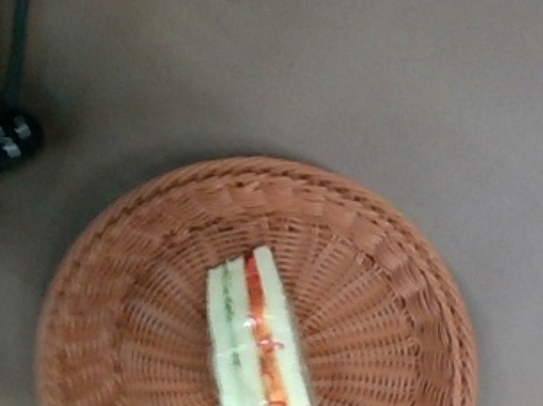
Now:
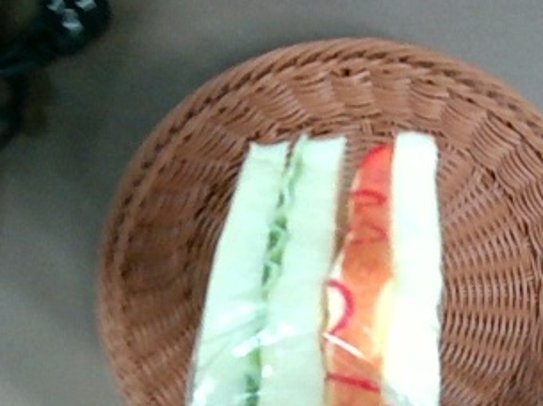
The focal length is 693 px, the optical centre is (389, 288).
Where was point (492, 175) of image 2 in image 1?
[371, 259]
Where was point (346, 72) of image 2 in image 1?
[239, 183]
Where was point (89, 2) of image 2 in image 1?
[25, 129]
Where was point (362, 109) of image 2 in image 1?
[258, 209]
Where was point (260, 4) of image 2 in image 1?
[172, 124]
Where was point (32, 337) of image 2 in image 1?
out of view
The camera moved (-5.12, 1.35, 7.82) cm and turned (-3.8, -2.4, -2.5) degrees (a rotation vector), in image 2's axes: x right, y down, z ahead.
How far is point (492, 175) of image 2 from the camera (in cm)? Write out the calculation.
Match in image 1: (371, 259)
Lens distortion: small
Corrected for the turn = (371, 259) rotated by (3.8, 2.4, 2.5) degrees = (402, 213)
Shift in x = 402 - 492 = -90 px
Pixels from centre = 402 - 389 = 13 px
Depth = (focal length * move right - pixels from centre * move ahead) / shift = (693 * (-5.12) - 13 * 7.82) / (-90) = (-3548.16 - 101.66) / (-90) = -3649.82 / (-90) = 40.6 cm
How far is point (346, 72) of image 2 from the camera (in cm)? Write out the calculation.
Match in image 1: (239, 183)
Lens distortion: small
Corrected for the turn = (239, 183) rotated by (3.8, 2.4, 2.5) degrees = (273, 131)
Shift in x = 273 - 346 = -73 px
Pixels from centre = 273 - 389 = -116 px
Depth = (focal length * move right - pixels from centre * move ahead) / shift = (693 * (-5.12) - (-116) * 7.82) / (-73) = (-3548.16 - (-907.12)) / (-73) = -2641.04 / (-73) = 36.2 cm
